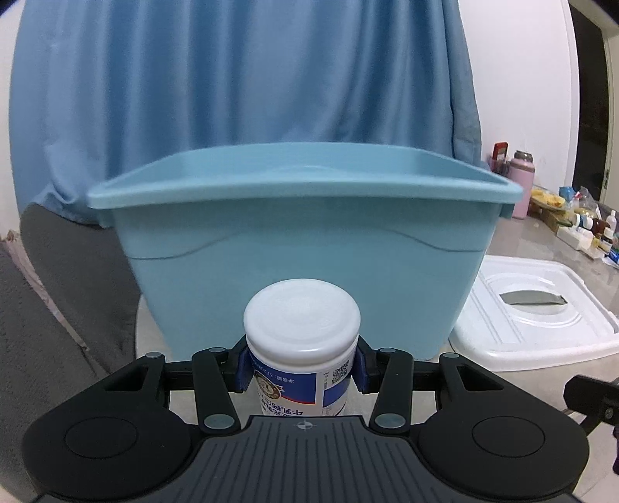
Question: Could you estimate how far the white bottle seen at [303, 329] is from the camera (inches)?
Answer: 3.8 in.

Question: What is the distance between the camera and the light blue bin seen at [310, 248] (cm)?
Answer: 17.2 cm.

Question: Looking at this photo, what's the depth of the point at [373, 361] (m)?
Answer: 0.103 m.

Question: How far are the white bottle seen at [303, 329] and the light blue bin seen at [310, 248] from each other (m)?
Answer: 0.081 m.

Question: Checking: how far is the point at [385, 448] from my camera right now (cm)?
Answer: 5.1 cm.

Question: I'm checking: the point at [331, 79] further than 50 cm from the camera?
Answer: Yes.

